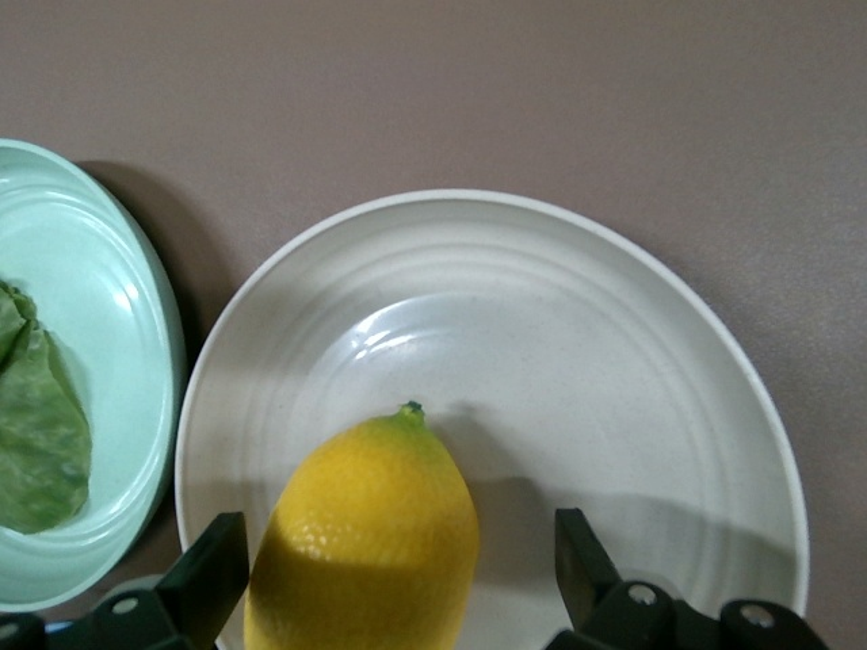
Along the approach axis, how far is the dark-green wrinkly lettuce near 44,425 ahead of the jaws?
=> about 64 mm
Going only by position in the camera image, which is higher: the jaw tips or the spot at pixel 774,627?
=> the jaw tips
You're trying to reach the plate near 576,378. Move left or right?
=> right
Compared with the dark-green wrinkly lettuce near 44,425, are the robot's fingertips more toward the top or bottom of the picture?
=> bottom
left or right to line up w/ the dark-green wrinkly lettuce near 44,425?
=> left
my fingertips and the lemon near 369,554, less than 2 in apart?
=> yes
